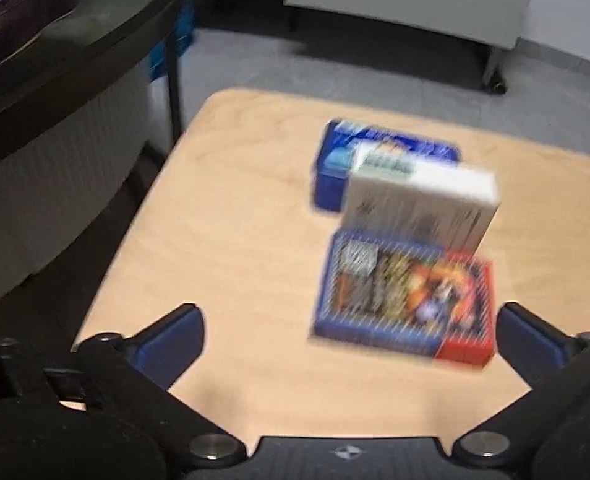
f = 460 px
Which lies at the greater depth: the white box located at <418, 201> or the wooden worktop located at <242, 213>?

wooden worktop

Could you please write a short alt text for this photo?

A robot gripper reaches toward a few small boxes on a light wooden table.

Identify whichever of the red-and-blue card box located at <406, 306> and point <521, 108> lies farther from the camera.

point <521, 108>

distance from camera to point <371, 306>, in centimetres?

21.0

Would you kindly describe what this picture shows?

A blue container, a whitish box and a colourful red-and-blue box sit close together on a pale wooden surface, with dark gripper fingers at the lower edge and a grey floor behind.

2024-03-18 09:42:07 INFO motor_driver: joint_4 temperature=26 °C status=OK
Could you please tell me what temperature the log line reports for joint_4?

The log line reports a temperature of 26 °C for joint_4.

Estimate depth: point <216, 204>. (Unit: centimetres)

27.6

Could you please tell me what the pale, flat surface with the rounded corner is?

It is a light wooden tabletop.

